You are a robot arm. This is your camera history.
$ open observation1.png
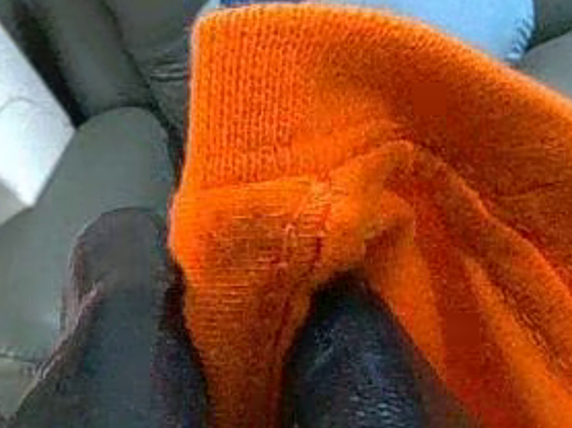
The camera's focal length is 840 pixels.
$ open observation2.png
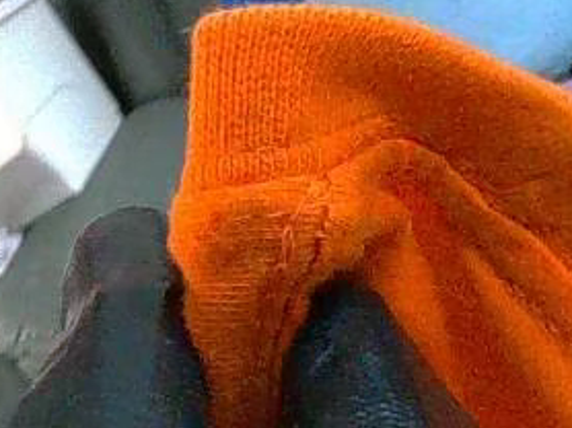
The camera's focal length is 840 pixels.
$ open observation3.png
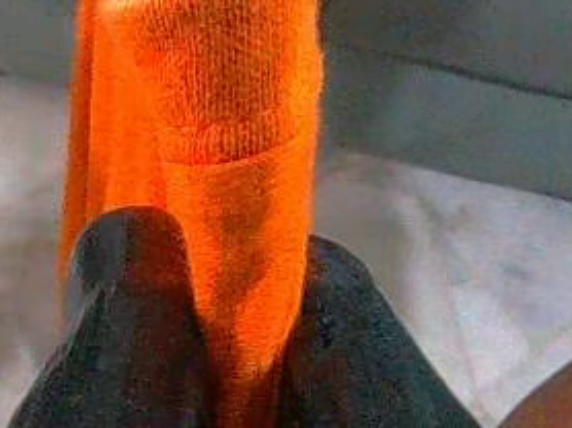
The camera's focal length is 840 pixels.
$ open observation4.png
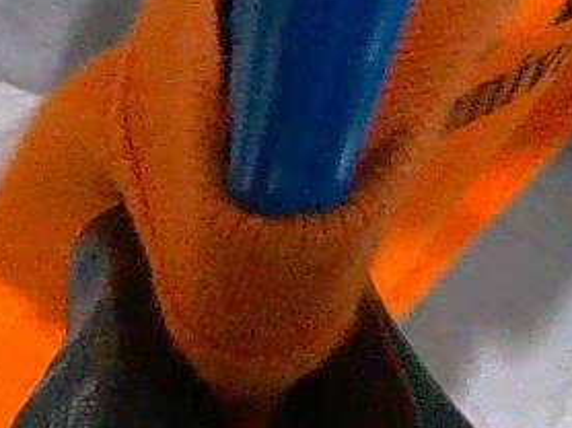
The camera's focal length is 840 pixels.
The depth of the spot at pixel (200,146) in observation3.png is 63 millimetres.
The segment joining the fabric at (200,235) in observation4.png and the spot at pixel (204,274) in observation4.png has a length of 3 millimetres.
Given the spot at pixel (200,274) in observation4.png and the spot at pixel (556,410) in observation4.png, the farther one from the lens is the spot at pixel (556,410) in observation4.png.
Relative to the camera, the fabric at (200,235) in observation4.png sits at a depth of 58 millimetres.
